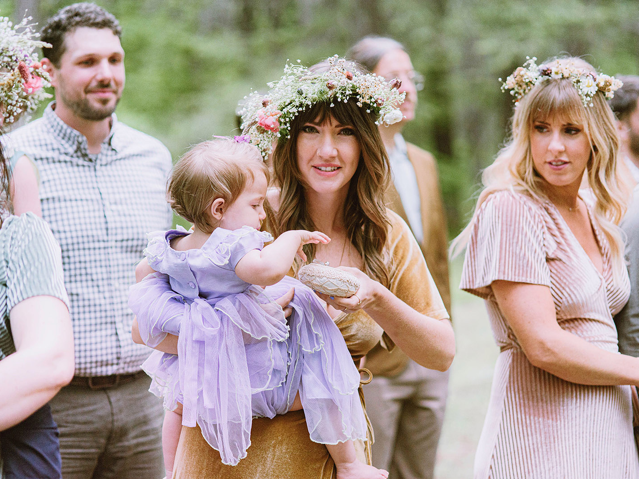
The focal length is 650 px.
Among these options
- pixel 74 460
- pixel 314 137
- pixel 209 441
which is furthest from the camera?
pixel 74 460

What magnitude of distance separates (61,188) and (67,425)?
1101 mm

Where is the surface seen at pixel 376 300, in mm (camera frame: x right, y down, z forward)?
(180, 193, 2054)

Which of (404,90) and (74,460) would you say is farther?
(404,90)

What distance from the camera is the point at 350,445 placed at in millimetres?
2019

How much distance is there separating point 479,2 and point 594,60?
13.4 feet

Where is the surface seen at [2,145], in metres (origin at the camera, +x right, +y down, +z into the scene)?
(-1.09, -0.32, 2.24)

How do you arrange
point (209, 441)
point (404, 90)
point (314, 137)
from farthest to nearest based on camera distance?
point (404, 90) → point (314, 137) → point (209, 441)

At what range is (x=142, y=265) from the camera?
2.11 metres

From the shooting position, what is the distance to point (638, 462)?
2.59 meters

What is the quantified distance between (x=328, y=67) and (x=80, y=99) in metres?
1.53

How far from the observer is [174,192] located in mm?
2013

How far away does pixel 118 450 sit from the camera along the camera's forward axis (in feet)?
10.1

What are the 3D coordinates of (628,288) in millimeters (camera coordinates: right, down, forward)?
(1236, 197, 2590)

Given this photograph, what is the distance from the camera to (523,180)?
8.87 feet

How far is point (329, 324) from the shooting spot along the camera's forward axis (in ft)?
6.72

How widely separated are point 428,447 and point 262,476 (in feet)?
7.39

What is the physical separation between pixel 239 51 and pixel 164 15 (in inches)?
56.1

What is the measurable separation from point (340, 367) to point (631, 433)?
134 cm

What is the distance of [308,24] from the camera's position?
12446mm

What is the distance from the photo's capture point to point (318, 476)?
2.02 m

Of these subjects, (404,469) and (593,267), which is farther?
(404,469)
